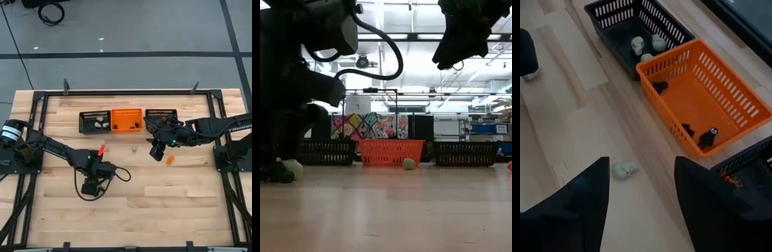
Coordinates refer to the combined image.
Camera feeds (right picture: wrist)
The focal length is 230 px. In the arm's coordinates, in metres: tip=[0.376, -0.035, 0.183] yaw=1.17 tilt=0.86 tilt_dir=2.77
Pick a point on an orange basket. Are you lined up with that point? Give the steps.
Orange basket: pixel (743, 105)
Where the gripper would land if lowered vertically: (631, 219)
Error right in the picture ≈ 0.156 m
Error up in the picture ≈ 0.140 m
Picture right, in the arm's axes = (cos(yaw), sin(yaw)) = (cos(1.17), sin(1.17)) = (0.390, 0.921)
Picture up, in the arm's axes = (-sin(yaw), cos(yaw)) = (-0.921, 0.390)
Move = error right × picture right + error up × picture up = 0.156 × (0.390, 0.921) + 0.140 × (-0.921, 0.390) = (-0.068, 0.198) m
New position = tip + move = (0.376, -0.035) + (-0.068, 0.198) = (0.308, 0.163) m
Length of the move = √((-0.068)² + 0.198²) = 0.209 m
Lined up (within 0.02 m)? 0.209 ≥ 0.02, so no
